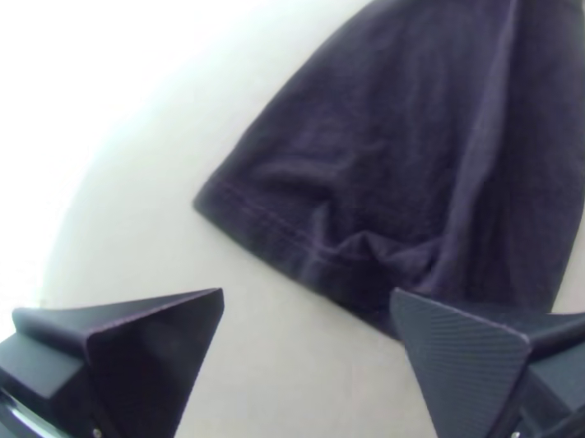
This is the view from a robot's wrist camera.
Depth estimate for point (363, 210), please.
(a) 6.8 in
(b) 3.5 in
a
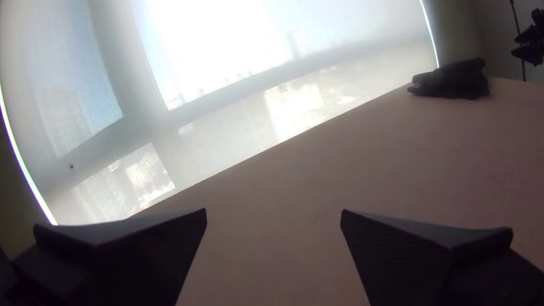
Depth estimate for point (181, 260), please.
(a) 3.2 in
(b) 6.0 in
a
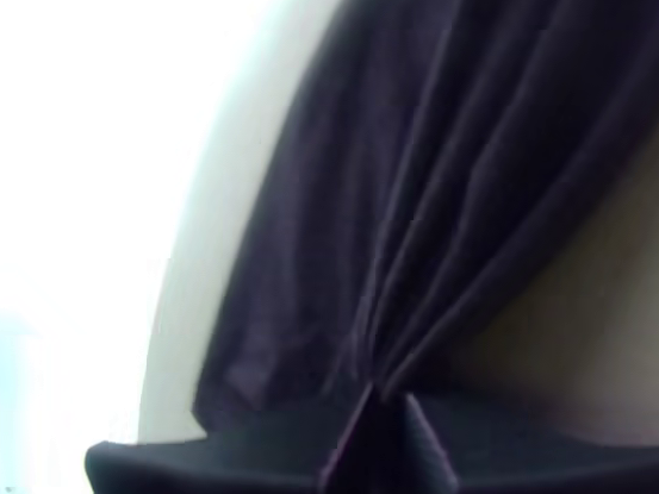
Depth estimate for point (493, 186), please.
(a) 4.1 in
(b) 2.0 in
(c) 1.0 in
a
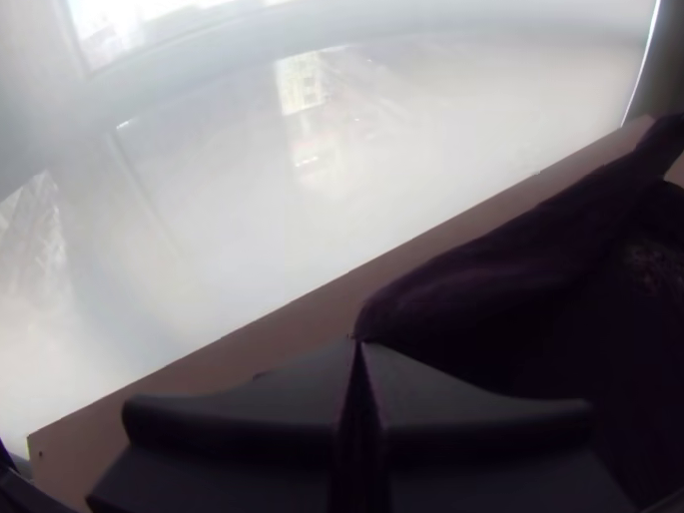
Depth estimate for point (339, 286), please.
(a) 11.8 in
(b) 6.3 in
a
